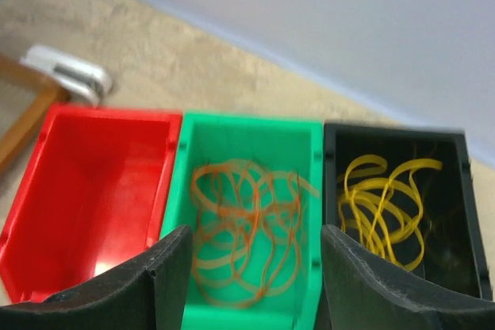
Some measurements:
**Question:** Hey, the gripper's getting a bit close to the red plastic bin at (83, 222) — which way should it scoot sideways to back off?
**Answer:** Right.

**Question:** Picture-wise, does getting the red plastic bin at (83, 222) to the white stapler require moving it down or up?
**Answer:** Up.

**Question:** Which sideways direction is away from the black bin at (452, 267) for the gripper, left or right?
**Answer:** Left.

**Question:** The white stapler is fixed in place; which horizontal direction should the black bin at (452, 267) be shifted to reach it?
**Answer:** Left.

